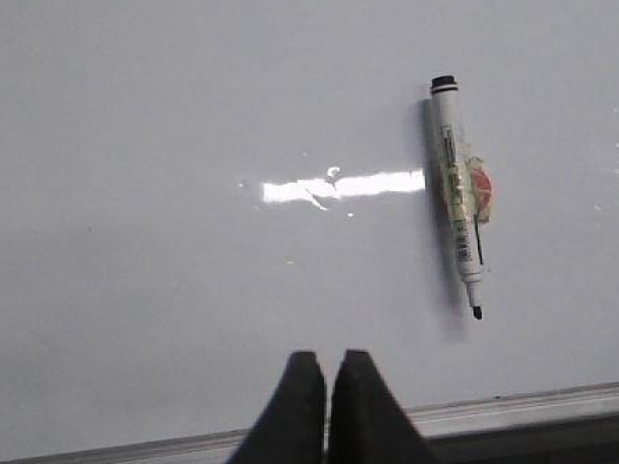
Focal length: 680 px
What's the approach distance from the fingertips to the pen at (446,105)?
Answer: Looks like 273 mm.
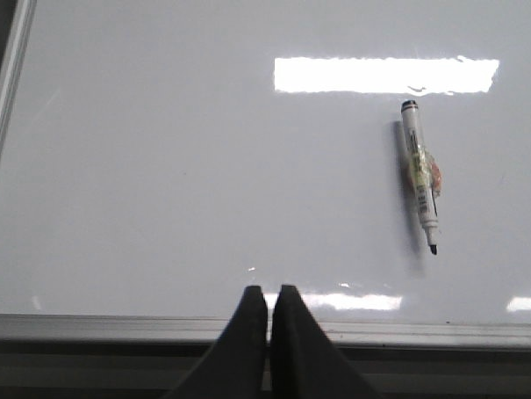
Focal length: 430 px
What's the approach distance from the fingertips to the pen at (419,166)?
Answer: Looks like 256 mm.
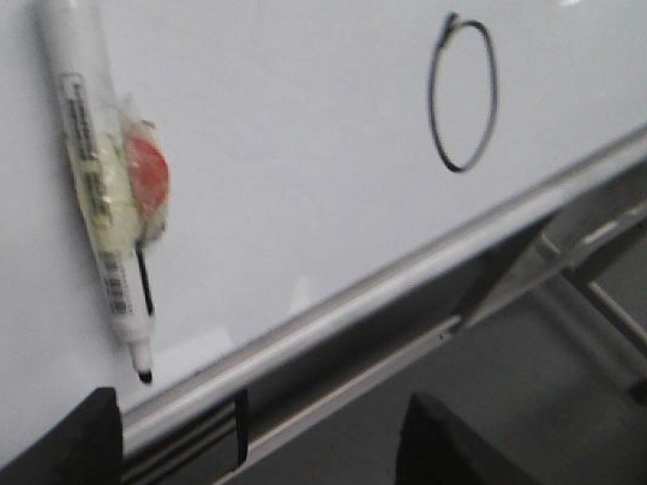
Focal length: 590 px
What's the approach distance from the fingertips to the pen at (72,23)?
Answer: Looks like 75 mm.
